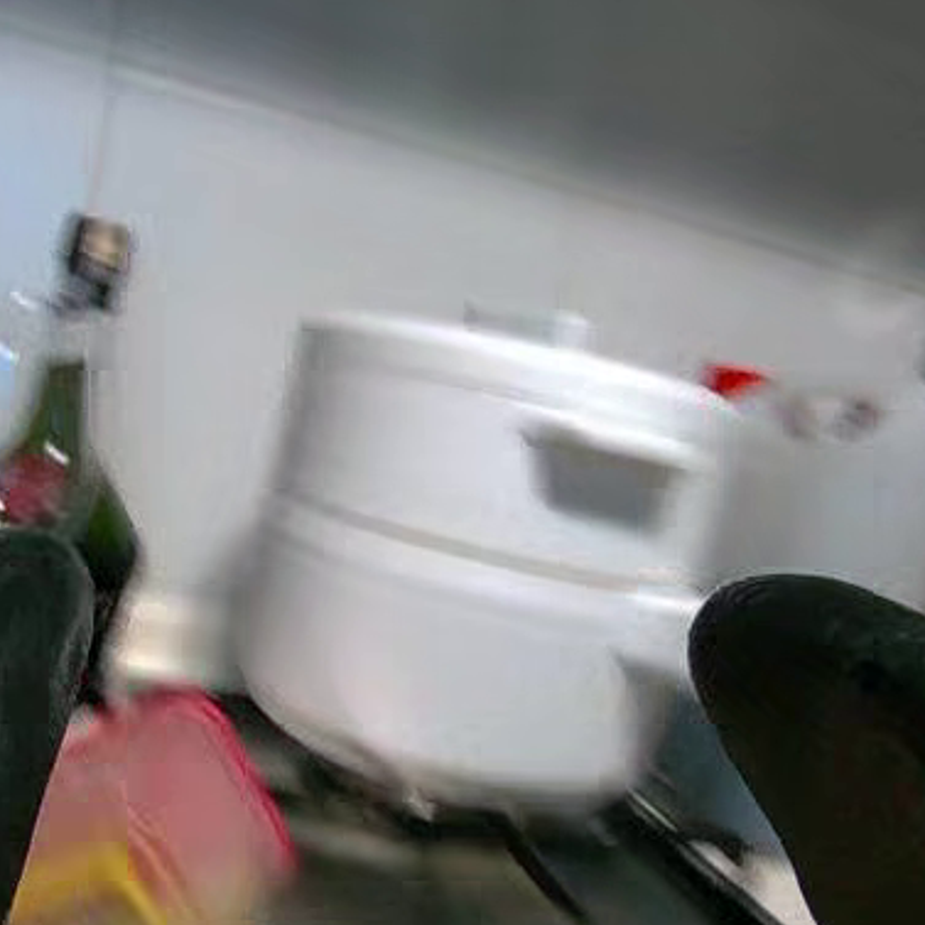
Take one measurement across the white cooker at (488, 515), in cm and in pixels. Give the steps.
True size ≈ 17.1 cm
Edges: (425, 796), (527, 342)
Size in pixels = √((527 - 425)² + (796 - 342)²) = 465 px
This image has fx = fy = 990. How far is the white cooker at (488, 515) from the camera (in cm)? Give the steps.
Distance from the camera = focal length × true size / size in pixels = 990 × 17.1 / 465 = 36.4 cm
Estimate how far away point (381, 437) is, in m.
0.372
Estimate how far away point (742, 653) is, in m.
0.093
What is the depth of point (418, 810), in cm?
40.3
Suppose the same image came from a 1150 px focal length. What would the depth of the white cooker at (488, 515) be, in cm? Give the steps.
Distance from the camera = focal length × true size / size in pixels = 1150 × 17.1 / 465 = 42.3 cm
